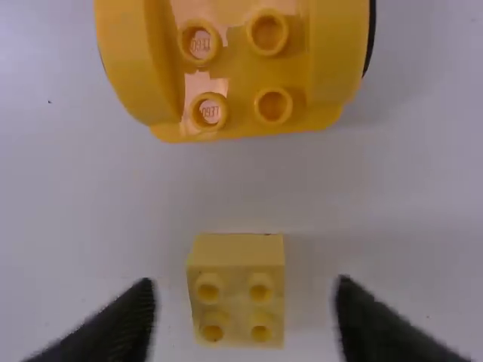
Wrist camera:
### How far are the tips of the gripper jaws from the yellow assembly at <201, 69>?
That's about 68 millimeters.

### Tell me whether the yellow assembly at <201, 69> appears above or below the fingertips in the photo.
In the photo, the yellow assembly at <201, 69> is above the fingertips.

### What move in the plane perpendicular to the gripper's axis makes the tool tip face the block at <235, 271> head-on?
3 millimeters left and 10 millimeters up, roughly.

